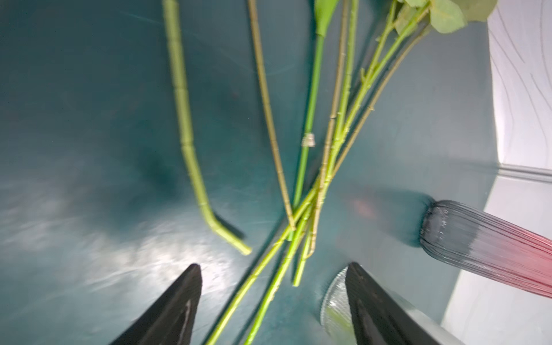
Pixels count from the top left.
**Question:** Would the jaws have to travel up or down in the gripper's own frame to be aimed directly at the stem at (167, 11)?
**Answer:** Up

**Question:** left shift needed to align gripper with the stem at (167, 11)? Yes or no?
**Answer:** Yes

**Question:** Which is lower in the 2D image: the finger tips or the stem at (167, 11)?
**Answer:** The finger tips

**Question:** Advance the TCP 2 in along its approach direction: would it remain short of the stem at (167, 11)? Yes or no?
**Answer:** Yes

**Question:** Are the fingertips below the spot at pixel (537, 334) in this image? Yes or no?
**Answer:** No

